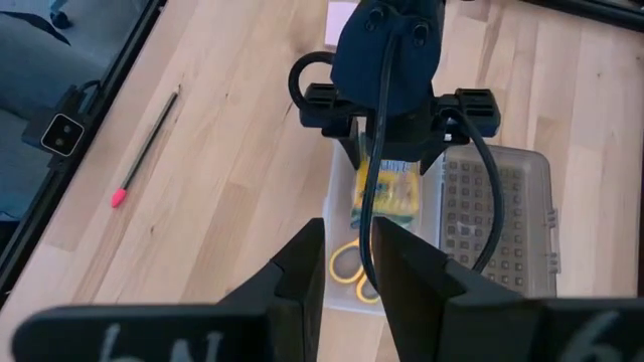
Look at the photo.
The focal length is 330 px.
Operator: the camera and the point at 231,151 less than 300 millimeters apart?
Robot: No
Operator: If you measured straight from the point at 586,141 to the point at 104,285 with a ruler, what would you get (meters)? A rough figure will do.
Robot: 0.66 meters
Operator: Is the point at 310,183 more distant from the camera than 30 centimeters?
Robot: Yes
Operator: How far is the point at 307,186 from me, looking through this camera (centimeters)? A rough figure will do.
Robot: 42 centimeters
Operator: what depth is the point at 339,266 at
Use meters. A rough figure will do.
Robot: 0.39 meters
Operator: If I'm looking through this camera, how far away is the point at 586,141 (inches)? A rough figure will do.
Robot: 18 inches
